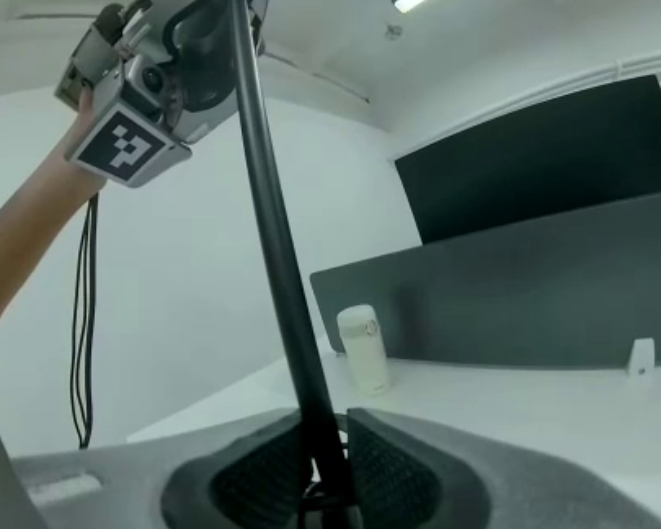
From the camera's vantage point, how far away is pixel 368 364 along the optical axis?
434 mm

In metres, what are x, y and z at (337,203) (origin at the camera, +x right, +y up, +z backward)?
(0.060, 0.555, -2.215)

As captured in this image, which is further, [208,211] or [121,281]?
[208,211]

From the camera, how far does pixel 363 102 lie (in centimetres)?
339.3

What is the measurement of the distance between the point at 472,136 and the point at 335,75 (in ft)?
11.27

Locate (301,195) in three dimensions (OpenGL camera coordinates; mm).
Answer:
(-232, 556, -1942)

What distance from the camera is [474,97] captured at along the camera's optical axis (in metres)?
2.58

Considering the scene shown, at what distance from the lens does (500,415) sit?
282mm

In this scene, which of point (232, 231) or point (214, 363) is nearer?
point (214, 363)

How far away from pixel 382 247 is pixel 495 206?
211.2 cm

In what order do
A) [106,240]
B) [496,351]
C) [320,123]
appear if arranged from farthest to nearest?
[320,123] > [106,240] > [496,351]

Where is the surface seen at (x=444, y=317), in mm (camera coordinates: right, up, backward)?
(222, -100, -446)

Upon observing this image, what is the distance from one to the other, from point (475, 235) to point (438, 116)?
11.199 feet

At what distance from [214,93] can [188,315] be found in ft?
4.31

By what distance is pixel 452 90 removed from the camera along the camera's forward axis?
106.91 inches

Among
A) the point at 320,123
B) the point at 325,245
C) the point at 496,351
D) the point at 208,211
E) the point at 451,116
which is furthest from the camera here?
the point at 451,116

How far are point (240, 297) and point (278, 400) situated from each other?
100.9cm

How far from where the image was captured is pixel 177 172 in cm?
130.2

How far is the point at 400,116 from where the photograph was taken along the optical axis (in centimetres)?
323.5

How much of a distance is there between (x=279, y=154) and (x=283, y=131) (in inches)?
10.01

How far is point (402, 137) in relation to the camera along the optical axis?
328.5 centimetres

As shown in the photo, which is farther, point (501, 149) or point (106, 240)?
point (106, 240)

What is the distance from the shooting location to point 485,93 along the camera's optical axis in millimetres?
2482
